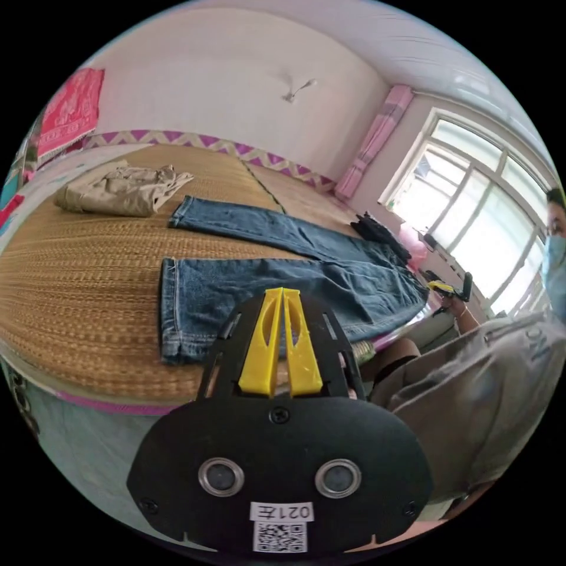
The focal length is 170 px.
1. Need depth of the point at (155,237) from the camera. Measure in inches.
15.4 in.
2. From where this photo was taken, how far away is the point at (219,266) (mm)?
423 mm, roughly.
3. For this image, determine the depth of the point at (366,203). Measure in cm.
Depth: 281.2 cm.
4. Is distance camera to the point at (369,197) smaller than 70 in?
no
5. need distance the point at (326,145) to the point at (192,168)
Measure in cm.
Just about 282.7 cm.
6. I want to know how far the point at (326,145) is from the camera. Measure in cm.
That's 244.1 cm.
